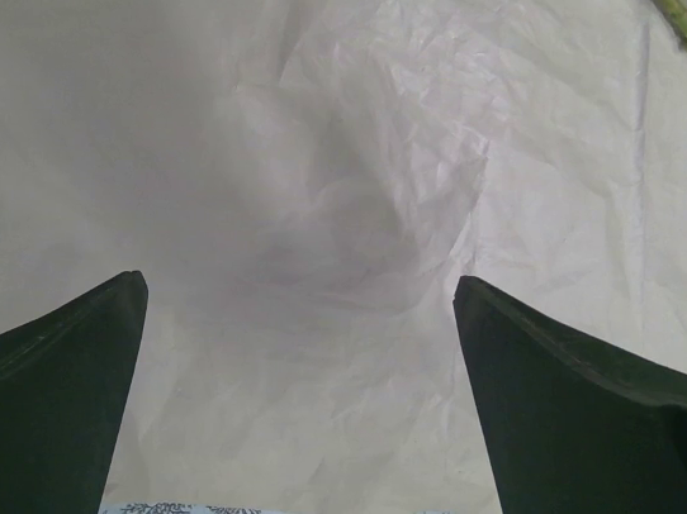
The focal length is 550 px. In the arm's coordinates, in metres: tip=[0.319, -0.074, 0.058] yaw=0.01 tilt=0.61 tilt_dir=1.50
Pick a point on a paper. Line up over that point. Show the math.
Paper: at (306, 108)
Going straight down, the gripper lands at: (297, 235)
Gap right in the image: about 0.003 m
Gap up in the image: about 0.044 m
Image right, in the arm's axes = (cos(yaw), sin(yaw)) = (cos(0.01), sin(0.01)) = (1.000, 0.010)
Image up, in the arm's axes = (-sin(yaw), cos(yaw)) = (-0.010, 1.000)
Move = gap right * image right + gap up * image up = 0.003 * (1.000, 0.010) + 0.044 * (-0.010, 1.000) = (0.003, 0.044) m
Goal = tip + move = (0.319, -0.074) + (0.003, 0.044) = (0.322, -0.030) m
Distance to move = sqrt(0.003^2 + 0.044^2) = 0.044 m
Lined up already (within 0.02 m)? 0.044 >= 0.02, so no
